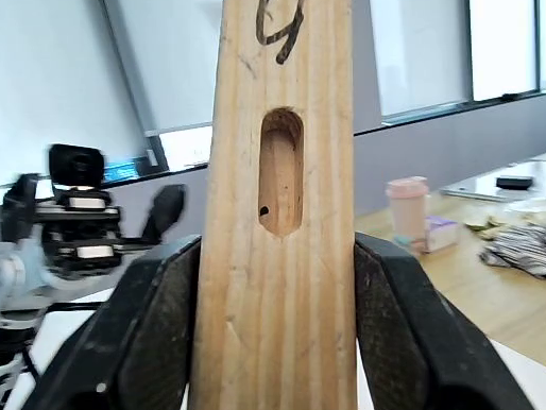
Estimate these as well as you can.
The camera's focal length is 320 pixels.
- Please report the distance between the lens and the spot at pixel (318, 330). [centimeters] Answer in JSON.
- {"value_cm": 7.6}
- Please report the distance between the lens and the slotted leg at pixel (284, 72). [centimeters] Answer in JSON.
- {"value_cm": 9.6}
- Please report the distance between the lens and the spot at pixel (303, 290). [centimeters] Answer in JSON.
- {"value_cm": 7.9}
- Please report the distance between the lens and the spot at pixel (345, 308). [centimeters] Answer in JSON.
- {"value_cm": 7.8}
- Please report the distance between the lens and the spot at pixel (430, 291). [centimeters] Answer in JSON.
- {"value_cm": 6.2}
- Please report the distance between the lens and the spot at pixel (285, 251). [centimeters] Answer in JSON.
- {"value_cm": 8.1}
